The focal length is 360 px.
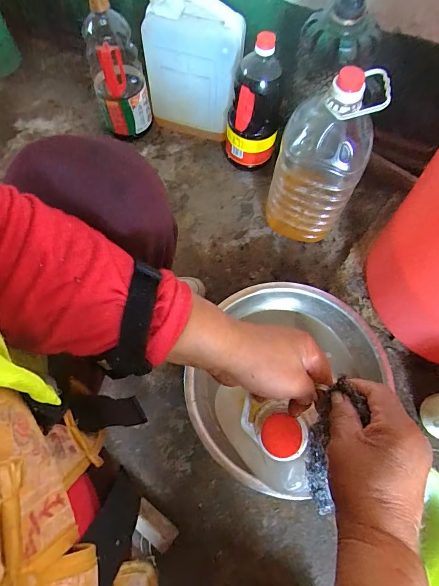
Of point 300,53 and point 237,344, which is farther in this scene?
point 300,53

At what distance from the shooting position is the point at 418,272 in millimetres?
606

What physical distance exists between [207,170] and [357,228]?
384mm

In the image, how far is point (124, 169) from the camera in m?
0.294

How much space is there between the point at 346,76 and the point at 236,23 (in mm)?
324

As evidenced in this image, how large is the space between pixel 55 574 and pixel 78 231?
0.631 feet

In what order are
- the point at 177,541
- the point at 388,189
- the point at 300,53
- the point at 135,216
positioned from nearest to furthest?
the point at 135,216 < the point at 177,541 < the point at 300,53 < the point at 388,189

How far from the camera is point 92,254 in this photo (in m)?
0.244

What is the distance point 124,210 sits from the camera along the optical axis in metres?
0.297

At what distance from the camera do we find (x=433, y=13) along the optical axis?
69.5 cm

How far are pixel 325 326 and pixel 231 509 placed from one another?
35.7 cm

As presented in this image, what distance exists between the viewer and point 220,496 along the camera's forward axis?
59.6 centimetres

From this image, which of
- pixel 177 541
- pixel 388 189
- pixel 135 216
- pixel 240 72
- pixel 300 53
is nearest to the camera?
pixel 135 216

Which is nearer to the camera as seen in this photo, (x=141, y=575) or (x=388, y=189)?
(x=141, y=575)

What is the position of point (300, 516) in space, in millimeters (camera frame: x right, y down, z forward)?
(133, 366, 588)

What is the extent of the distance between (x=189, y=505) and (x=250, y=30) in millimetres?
1008

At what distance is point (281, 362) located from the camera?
280mm

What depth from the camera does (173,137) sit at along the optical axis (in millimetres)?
913

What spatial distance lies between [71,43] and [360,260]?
103.6 centimetres

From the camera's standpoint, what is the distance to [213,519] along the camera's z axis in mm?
583

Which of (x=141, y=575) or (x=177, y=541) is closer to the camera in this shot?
(x=141, y=575)

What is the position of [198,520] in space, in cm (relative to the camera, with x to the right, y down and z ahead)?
(-3.4, 36.9, 58.2)

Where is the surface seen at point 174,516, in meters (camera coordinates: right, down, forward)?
(-0.073, 0.362, 0.583)
